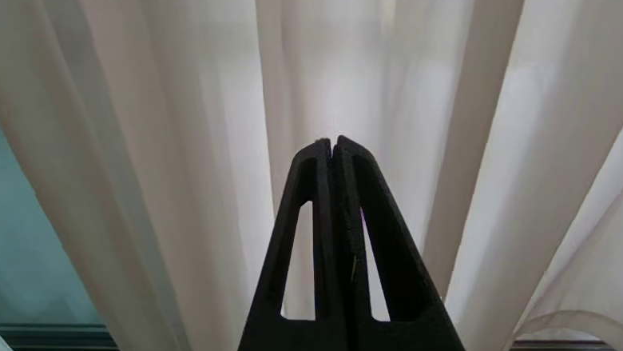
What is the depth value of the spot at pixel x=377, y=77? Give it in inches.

about 21.4 inches

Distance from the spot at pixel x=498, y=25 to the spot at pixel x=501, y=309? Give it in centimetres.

about 37.1 centimetres

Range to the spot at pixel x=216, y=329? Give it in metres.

about 0.744 metres

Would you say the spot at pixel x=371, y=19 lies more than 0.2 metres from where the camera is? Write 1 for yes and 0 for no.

1

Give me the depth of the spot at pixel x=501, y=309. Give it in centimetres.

about 65.1 centimetres

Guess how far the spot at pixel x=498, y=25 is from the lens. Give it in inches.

about 17.6 inches

